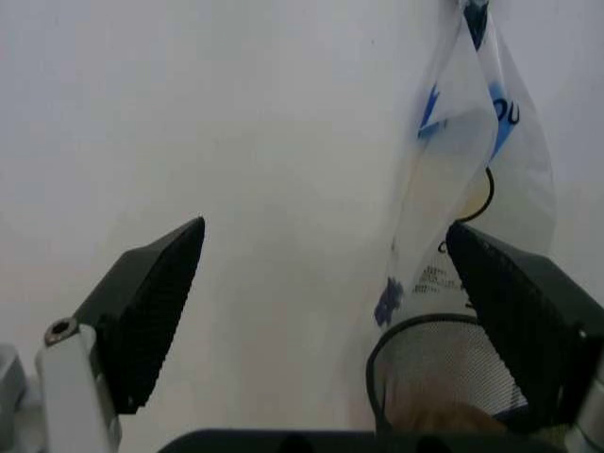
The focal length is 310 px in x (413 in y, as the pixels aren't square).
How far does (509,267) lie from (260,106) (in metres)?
0.328

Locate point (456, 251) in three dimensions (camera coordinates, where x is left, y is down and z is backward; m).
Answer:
(-0.061, 0.007, -0.119)

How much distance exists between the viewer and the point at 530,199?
450 mm

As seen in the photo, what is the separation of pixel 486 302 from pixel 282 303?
35.6 centimetres

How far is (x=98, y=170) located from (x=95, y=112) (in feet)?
0.162

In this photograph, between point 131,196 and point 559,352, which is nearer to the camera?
point 559,352

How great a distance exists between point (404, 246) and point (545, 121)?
0.265 m

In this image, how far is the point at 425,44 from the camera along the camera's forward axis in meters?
0.394

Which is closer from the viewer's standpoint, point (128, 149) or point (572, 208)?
point (128, 149)

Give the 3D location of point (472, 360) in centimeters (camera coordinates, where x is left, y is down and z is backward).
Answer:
(-26.6, 15.1, -47.0)

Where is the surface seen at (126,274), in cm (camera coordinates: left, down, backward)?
(5.0, 1.0, -8.8)

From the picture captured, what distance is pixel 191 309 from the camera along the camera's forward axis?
1.373ft

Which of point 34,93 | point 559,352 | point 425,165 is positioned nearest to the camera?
point 559,352

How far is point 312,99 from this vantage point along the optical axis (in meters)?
0.385

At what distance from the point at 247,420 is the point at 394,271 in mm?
283

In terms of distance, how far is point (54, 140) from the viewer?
0.343 m

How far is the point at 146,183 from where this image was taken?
0.372m

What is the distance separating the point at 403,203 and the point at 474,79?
14.4 cm

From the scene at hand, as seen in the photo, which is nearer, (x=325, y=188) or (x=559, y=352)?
(x=559, y=352)

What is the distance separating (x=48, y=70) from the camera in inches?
12.87

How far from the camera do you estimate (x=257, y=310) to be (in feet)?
1.436

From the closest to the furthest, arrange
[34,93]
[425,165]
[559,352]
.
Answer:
[559,352]
[34,93]
[425,165]

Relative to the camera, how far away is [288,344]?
18.10 inches
